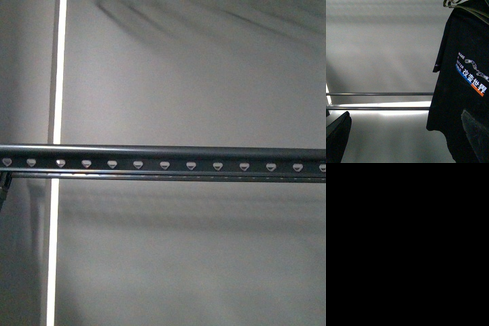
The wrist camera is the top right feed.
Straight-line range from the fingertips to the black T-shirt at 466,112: 5 cm.
